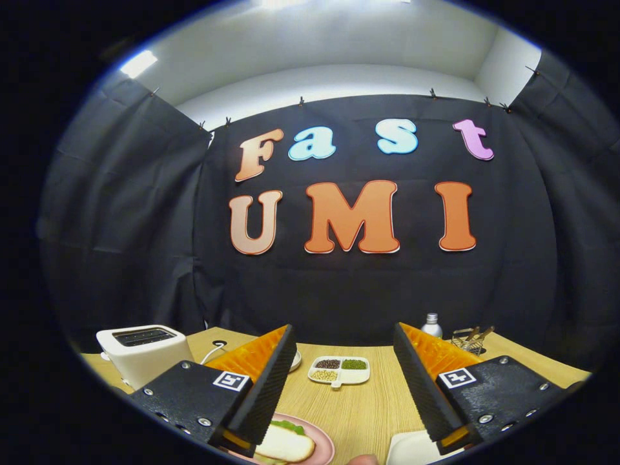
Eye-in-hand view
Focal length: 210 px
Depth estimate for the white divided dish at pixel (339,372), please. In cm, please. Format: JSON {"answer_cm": 42.2}
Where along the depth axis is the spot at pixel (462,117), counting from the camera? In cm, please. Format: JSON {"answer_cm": 75.6}
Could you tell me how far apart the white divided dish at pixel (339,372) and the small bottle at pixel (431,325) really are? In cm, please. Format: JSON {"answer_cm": 27.0}
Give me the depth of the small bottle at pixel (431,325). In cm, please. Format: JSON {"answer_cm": 40.2}
